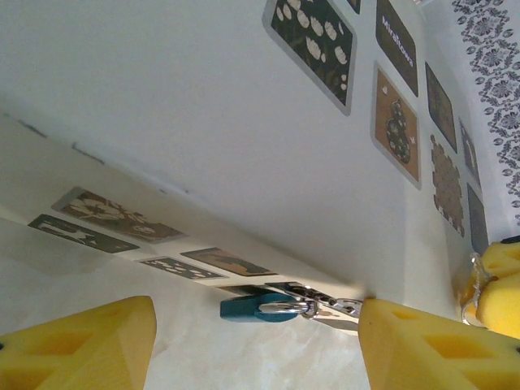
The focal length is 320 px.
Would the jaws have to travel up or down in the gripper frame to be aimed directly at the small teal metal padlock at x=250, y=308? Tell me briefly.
Move the gripper down.
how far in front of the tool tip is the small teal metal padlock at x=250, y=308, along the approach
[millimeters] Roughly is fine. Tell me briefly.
Looks like 25 mm.
